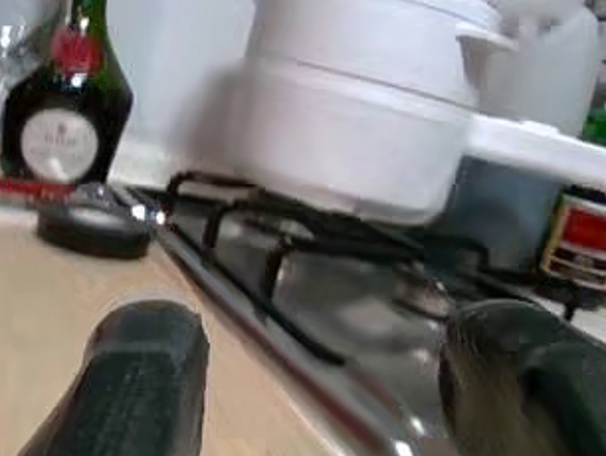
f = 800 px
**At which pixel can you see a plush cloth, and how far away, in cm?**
not in frame

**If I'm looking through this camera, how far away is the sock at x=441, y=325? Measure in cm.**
no sock in view

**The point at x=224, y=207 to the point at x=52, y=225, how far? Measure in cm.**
around 11.5 centimeters

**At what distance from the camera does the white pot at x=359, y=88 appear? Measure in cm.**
around 58.5 centimeters

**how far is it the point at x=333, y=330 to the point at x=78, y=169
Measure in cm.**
around 30.2 centimeters

